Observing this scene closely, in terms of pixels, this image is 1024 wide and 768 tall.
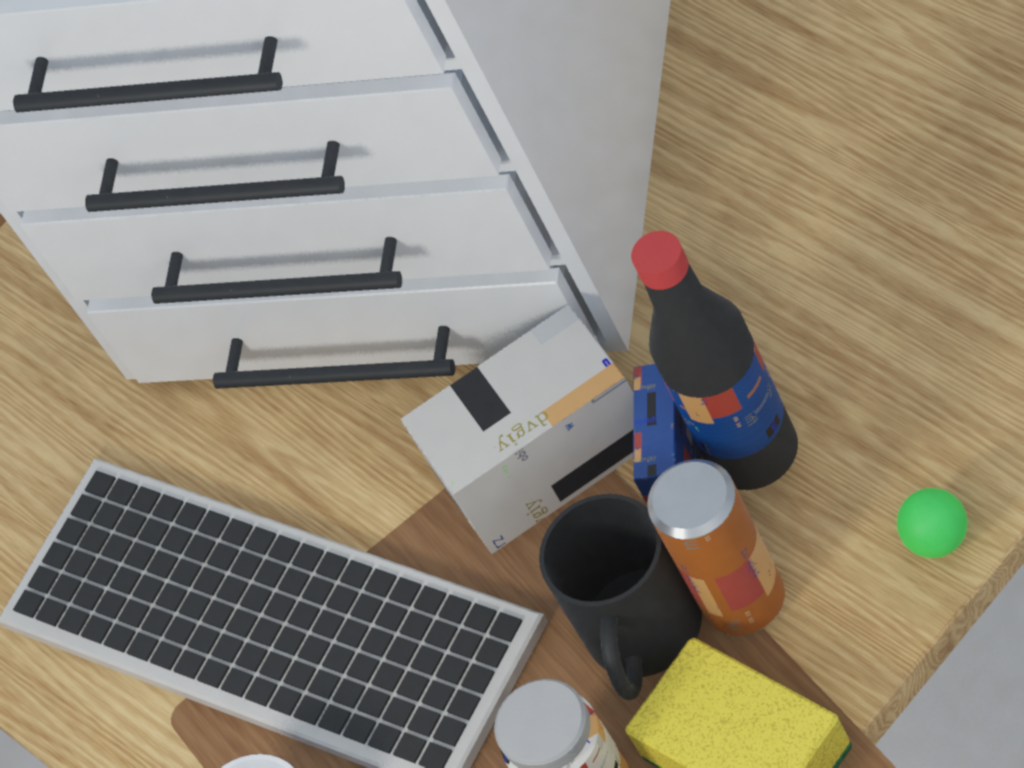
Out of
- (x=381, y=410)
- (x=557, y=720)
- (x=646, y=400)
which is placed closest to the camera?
(x=557, y=720)

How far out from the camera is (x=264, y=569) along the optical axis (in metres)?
2.242

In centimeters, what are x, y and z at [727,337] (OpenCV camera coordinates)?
(12.8, -2.8, 206.5)

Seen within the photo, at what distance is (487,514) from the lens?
2183mm

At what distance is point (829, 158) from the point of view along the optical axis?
7.538 feet

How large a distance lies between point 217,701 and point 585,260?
0.365 metres

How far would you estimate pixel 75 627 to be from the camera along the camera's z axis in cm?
226.3

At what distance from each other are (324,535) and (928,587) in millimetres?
407

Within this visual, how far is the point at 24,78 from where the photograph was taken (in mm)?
2056

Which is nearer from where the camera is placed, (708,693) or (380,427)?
(708,693)

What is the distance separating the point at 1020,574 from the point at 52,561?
41.73 inches

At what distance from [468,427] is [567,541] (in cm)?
10.8

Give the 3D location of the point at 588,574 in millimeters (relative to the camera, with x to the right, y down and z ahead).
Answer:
(47, 118, 2152)

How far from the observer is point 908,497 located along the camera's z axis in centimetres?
210.6

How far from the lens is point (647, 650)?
210.9cm

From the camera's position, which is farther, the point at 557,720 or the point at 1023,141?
the point at 1023,141

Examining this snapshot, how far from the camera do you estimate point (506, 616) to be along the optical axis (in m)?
2.168

